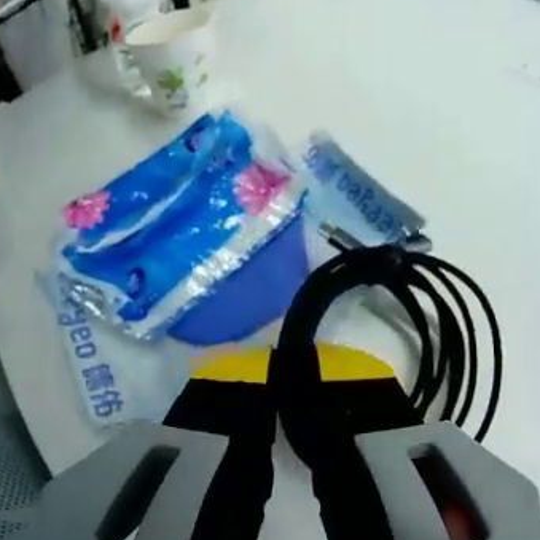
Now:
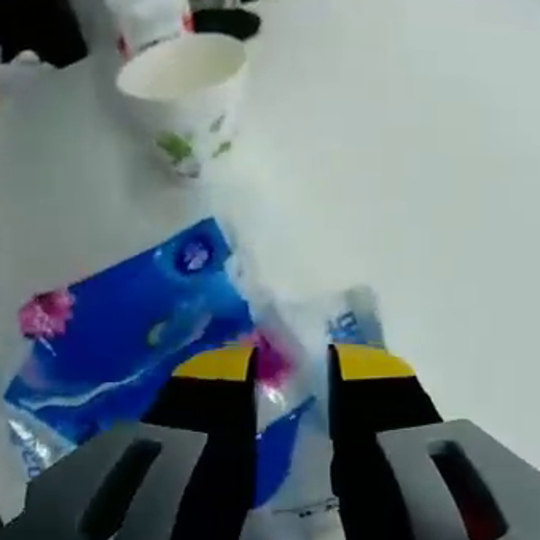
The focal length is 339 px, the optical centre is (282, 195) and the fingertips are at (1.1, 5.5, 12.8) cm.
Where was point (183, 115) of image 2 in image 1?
[176, 52]
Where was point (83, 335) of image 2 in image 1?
[123, 208]
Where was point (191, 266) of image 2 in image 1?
[198, 143]
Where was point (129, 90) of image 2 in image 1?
[135, 42]
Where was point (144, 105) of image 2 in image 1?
[146, 54]
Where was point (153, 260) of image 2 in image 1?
[168, 151]
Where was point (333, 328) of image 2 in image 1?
[306, 159]
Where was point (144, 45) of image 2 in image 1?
[132, 26]
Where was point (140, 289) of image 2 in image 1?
[163, 166]
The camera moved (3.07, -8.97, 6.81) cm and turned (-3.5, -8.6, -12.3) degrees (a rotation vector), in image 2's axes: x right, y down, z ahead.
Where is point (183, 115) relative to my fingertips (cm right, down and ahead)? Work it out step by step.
Same point in image 1: (176, 52)
Lens distortion: too large to triangulate
Estimated depth ≈ 15.8 cm
Right of the camera ≈ -4.8 cm
Down from the camera ≈ -3.9 cm
From the fingertips = (right, down, depth) - fingertips = (-4.8, -3.9, 15.8) - (1.1, 5.5, 12.8) = (-5.9, -9.4, 3.0) cm
Between the fingers? no
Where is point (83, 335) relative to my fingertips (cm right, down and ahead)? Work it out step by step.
Same point in image 1: (123, 208)
Lens distortion: too large to triangulate
Estimated depth ≈ 13.5 cm
Right of the camera ≈ -9.7 cm
Down from the camera ≈ 6.9 cm
From the fingertips = (right, down, depth) - fingertips = (-9.7, 6.9, 13.5) - (1.1, 5.5, 12.8) = (-10.8, 1.4, 0.7) cm
Between the fingers? no
